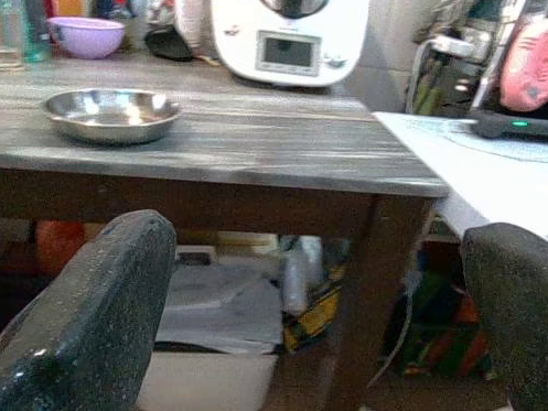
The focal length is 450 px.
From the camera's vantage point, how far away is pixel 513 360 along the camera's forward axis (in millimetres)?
81

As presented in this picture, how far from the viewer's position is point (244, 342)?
89.3 cm

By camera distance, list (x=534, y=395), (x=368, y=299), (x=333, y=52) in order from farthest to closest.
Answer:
1. (x=333, y=52)
2. (x=368, y=299)
3. (x=534, y=395)

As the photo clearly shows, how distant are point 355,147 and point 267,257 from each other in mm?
562

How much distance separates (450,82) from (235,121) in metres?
0.521

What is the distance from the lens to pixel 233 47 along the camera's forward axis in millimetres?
804

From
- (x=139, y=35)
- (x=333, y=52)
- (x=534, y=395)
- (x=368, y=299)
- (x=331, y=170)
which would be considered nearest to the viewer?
(x=534, y=395)

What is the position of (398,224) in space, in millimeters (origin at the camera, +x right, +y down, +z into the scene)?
(148, 23, 535)

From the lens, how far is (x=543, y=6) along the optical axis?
2.445 ft

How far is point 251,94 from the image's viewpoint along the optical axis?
0.772m

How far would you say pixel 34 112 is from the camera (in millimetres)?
540

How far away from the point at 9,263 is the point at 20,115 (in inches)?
25.19

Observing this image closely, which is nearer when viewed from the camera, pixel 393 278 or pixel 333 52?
pixel 393 278

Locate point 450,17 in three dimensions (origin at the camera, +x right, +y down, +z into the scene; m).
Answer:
(0.355, -0.381, 0.905)

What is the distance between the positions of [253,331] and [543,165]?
592 millimetres

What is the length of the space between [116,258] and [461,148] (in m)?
0.658

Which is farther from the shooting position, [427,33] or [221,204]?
[427,33]

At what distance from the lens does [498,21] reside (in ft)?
2.622

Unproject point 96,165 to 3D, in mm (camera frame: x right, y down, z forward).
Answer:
(-179, -40, 445)

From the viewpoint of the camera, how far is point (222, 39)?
0.806 meters

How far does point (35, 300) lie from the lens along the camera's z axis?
66mm

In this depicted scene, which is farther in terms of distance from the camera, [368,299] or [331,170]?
[368,299]

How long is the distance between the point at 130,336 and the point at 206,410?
104.5cm
